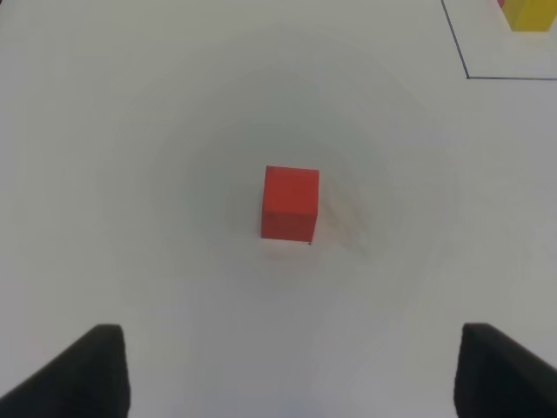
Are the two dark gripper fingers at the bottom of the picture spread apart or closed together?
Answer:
They are spread apart.
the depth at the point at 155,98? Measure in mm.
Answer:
471 millimetres
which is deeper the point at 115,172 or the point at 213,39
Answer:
The point at 213,39
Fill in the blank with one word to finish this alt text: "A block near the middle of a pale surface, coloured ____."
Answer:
Red
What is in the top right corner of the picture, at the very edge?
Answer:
Part of a yellow block
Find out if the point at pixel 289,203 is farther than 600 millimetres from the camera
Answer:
No
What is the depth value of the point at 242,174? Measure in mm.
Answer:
430 millimetres
